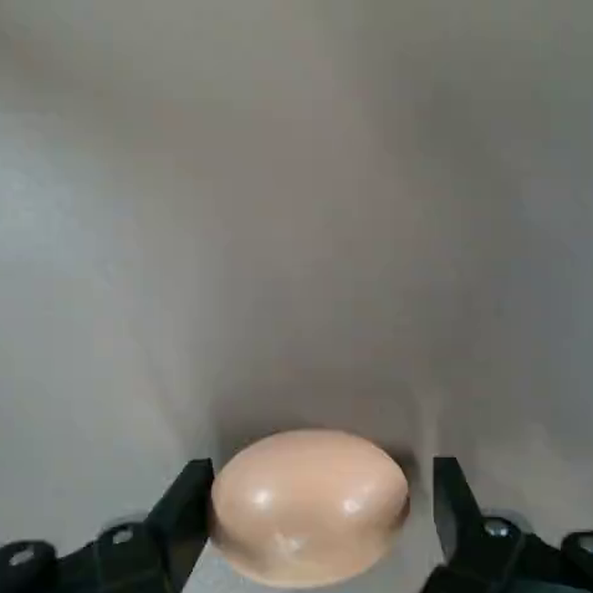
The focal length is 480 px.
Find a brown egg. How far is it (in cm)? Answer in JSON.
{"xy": [311, 502], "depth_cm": 13.1}
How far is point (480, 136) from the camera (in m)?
0.171
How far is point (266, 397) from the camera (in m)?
0.163
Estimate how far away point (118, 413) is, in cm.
16.5
